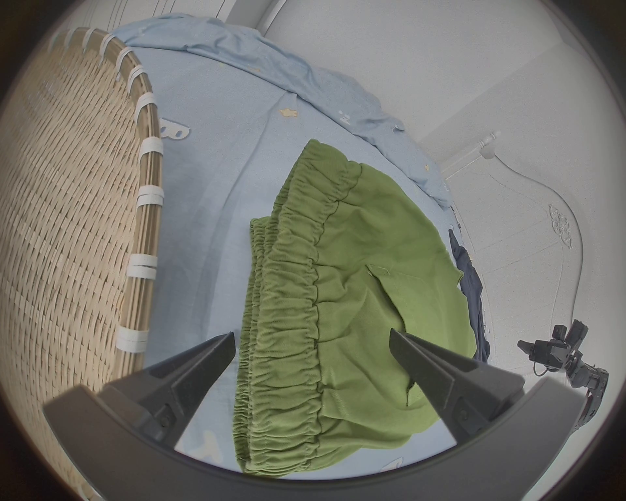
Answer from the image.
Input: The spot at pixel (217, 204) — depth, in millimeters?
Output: 116 mm
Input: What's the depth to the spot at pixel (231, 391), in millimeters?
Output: 76 mm
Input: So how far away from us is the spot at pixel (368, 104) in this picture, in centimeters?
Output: 40.2 cm
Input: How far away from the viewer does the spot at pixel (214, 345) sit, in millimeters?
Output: 68 mm
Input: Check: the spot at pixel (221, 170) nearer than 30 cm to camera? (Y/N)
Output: Y
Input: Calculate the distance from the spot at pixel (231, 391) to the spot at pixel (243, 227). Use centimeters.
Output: 11.1 cm
